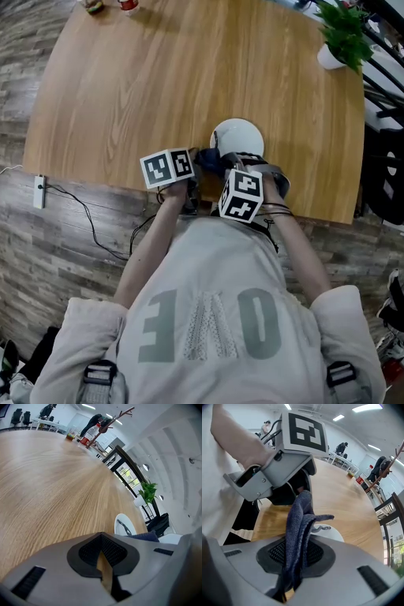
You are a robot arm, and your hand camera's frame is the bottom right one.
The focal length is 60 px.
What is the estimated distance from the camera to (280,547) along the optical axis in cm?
5.5

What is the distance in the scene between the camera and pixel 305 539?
0.065 m

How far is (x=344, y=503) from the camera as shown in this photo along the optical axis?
0.241 metres

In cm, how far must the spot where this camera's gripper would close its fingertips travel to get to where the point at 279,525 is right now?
4.4

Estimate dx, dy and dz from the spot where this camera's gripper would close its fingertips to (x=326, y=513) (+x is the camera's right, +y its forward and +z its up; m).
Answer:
(0.094, 0.081, 0.026)

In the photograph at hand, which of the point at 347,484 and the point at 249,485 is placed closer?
the point at 249,485

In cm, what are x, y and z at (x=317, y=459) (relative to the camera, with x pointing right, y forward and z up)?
(15.3, 49.8, 43.5)

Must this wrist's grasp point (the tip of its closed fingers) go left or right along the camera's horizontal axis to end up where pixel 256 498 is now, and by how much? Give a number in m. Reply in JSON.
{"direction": "left", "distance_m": 0.063}

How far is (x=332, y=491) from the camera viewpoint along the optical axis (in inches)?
10.16

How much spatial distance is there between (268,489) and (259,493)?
1.9 centimetres

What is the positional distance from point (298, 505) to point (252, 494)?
87mm

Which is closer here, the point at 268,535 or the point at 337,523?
the point at 268,535

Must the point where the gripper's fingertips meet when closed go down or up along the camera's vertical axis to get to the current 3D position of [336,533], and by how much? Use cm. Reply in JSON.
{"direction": "down", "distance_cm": 2.6}

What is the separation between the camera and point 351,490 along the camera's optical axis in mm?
341

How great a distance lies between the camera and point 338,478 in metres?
0.368

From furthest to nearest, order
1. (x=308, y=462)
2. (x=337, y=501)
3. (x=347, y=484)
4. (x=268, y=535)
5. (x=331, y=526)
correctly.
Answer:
(x=347, y=484)
(x=337, y=501)
(x=331, y=526)
(x=268, y=535)
(x=308, y=462)

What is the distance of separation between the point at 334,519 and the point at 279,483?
18.8 cm

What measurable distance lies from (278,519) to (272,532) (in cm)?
3.4

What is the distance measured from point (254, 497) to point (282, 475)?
2.64 inches

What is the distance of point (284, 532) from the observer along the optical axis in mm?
127

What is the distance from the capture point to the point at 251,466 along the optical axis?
0.070 metres

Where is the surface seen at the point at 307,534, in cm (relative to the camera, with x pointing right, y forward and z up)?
(0.6, 6.7, -3.5)

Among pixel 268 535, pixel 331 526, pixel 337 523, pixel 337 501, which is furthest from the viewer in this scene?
pixel 337 501

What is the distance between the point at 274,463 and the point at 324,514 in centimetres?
17.6

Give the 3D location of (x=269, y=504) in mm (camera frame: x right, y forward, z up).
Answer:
(-94, 151, 2)

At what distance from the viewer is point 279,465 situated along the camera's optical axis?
0.067m

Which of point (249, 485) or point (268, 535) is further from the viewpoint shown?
point (268, 535)
